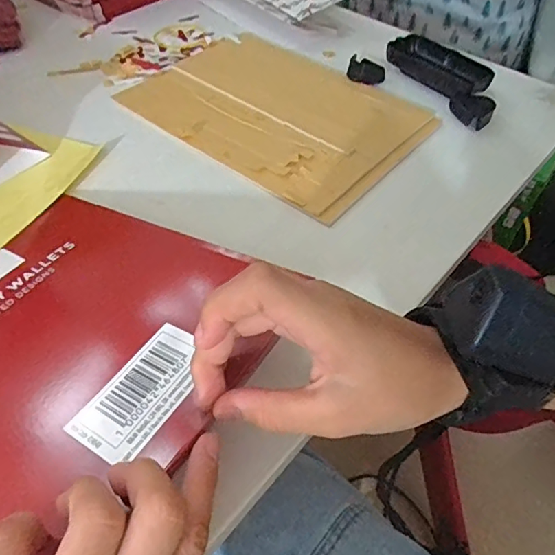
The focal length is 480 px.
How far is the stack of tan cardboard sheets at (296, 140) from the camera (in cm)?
45.8
